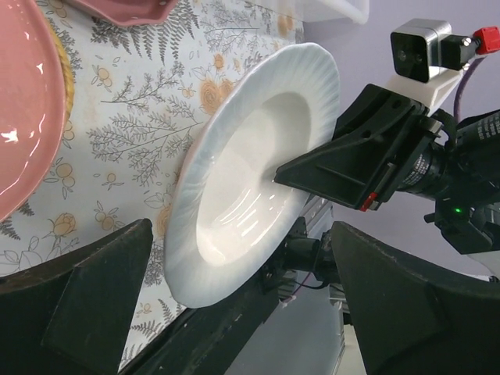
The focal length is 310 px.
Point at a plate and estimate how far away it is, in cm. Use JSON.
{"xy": [231, 216], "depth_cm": 23.8}
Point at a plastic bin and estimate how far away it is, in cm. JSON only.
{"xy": [326, 13], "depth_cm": 59.4}
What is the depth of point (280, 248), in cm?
56.2
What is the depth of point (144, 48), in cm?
31.1
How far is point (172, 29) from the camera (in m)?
0.341
